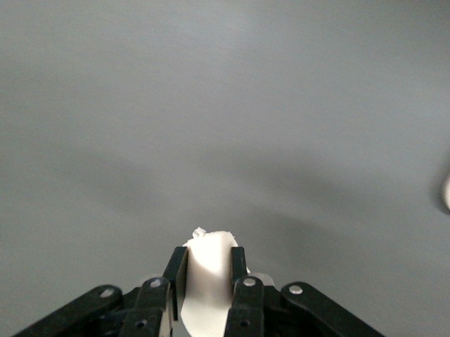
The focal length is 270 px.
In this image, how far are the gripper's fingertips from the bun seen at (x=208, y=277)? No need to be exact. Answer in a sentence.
The distance from the fingertips to the bun seen at (x=208, y=277) is 2cm.
